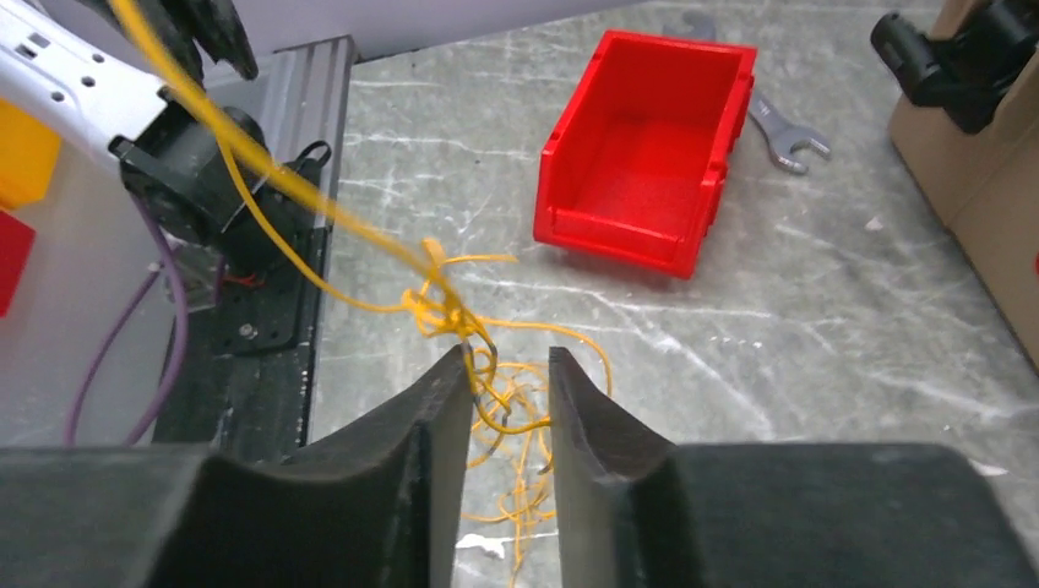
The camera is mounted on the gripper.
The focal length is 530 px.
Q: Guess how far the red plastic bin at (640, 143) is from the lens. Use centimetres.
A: 46.7 centimetres.
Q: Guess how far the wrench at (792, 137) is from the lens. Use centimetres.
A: 43.9 centimetres.
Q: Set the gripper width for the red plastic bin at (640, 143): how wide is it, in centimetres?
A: About 12.3 centimetres.
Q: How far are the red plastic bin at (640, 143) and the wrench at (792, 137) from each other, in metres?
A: 0.124 metres or so.
